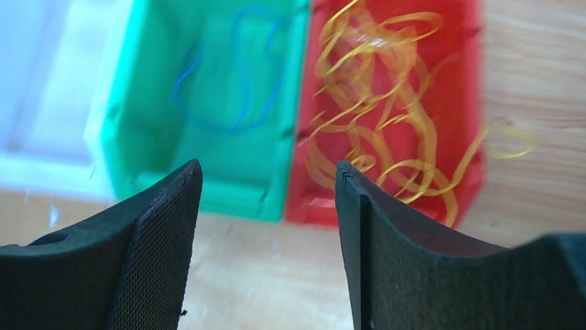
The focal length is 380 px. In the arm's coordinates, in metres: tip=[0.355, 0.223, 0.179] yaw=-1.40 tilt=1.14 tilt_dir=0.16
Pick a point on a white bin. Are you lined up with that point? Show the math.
White bin: at (11, 107)
Going straight down, the gripper lands at: (273, 194)
Error right in the image: about -0.217 m
Error up in the image: about 0.072 m
Image right, in the arm's axes = (cos(yaw), sin(yaw)) = (cos(-1.40), sin(-1.40)) = (0.170, -0.985)
Image up, in the arm's axes = (-sin(yaw), cos(yaw)) = (0.985, 0.170)
Move = error right * image right + error up * image up = -0.217 * (0.170, -0.985) + 0.072 * (0.985, 0.170) = (0.034, 0.226) m
Target = tip + move = (0.355, 0.223) + (0.034, 0.226) = (0.389, 0.449) m
Length of the move = sqrt(0.034^2 + 0.226^2) = 0.229 m
Lined up (within 0.02 m)? 0.229 >= 0.02, so no
